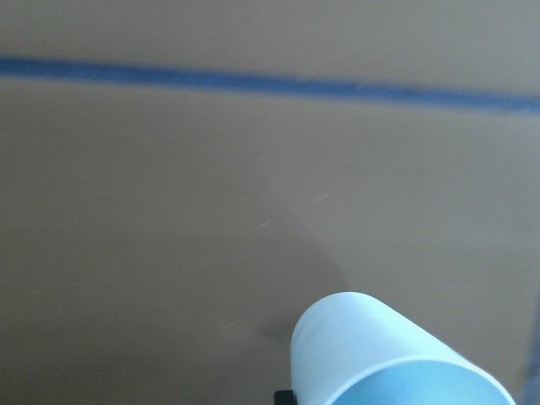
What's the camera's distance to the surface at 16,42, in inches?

approx. 8.3 in

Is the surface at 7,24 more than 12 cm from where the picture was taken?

yes

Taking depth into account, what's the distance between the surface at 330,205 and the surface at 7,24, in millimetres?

approx. 206 mm

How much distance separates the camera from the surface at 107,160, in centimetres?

approx. 22.3 cm

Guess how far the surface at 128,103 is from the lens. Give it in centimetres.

approx. 22.1 cm

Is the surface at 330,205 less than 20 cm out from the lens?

no

